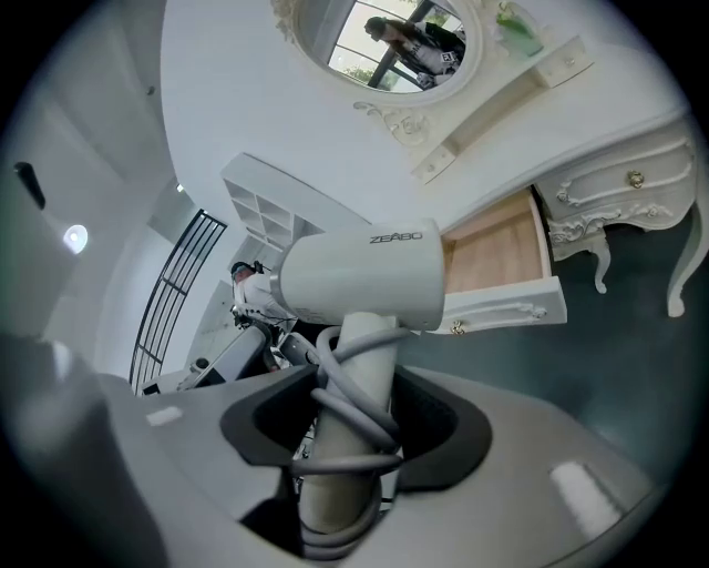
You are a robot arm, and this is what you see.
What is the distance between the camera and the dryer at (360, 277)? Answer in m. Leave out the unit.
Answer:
0.095
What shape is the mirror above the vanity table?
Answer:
Rounded, like an oval
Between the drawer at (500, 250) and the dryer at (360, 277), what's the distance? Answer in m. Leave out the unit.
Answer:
0.414
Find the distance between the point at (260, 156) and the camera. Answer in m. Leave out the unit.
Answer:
0.874
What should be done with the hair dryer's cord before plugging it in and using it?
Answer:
Unwind it from the handle
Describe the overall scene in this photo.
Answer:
A gripper holds a pale hair dryer in front of an ornate white vanity table with an open drawer. A mirror on the vanity reflects a person beside a window. In the background there is another person, a white shelf unit and a dark railing in a white-walled room.
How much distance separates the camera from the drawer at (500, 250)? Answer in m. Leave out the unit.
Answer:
0.317
